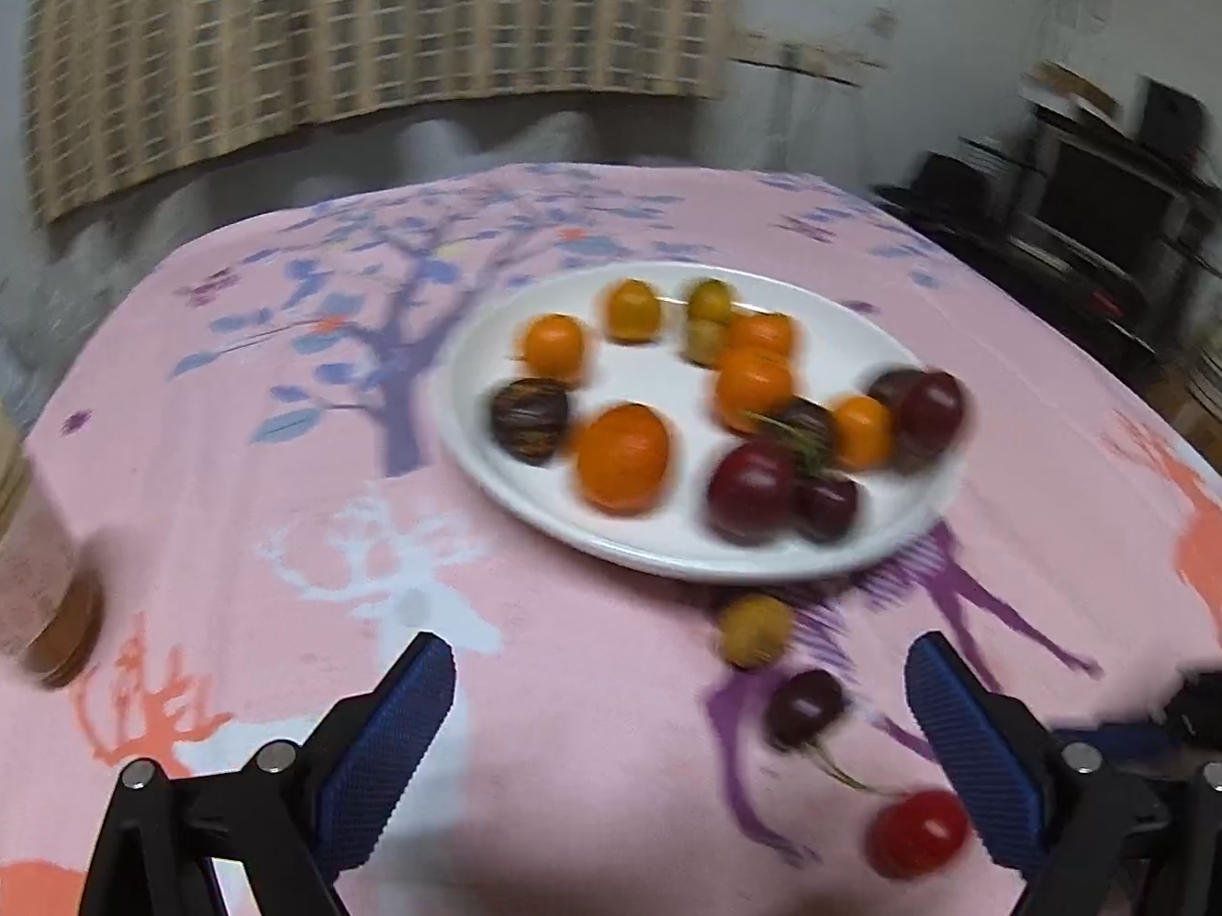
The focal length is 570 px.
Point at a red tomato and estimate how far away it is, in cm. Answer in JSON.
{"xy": [921, 832], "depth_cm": 12.6}
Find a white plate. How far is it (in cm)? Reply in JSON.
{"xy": [521, 468], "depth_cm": 23.8}
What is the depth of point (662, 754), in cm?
16.4
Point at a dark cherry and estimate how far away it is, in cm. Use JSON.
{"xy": [806, 707], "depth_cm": 15.9}
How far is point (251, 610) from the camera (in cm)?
17.2
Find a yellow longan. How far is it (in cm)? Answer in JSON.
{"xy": [756, 629], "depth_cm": 18.2}
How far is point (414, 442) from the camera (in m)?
0.254
